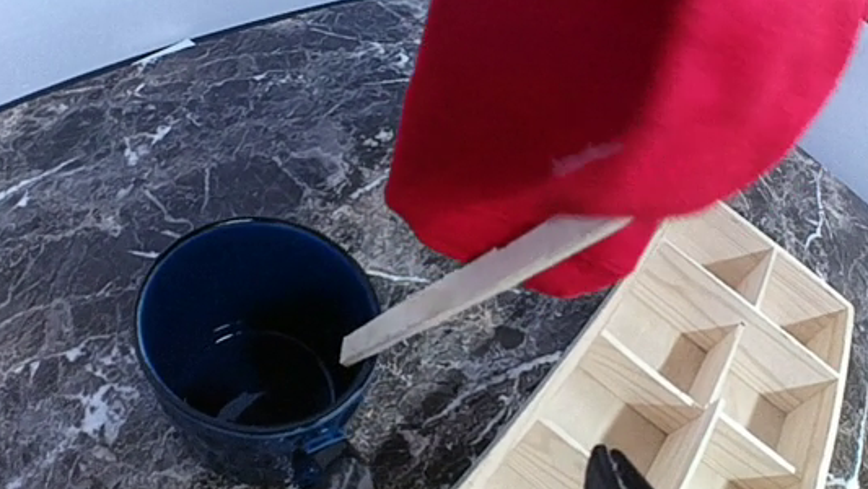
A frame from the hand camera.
1. A crop window starts centred on the image; to move it farther from the dark blue mug seen at [249, 303], should it slide right or left?
(1) left
(2) right
2
2. Which direction in the camera image, left or right, would you advise sending the gripper so it ends up farther from the dark blue mug seen at [249, 303]?
(1) left
(2) right
2
3. Scanning this image left to right, as in English, would you reach the wooden tray seen at [688, 409] after or before the centre?
(1) before
(2) after
2
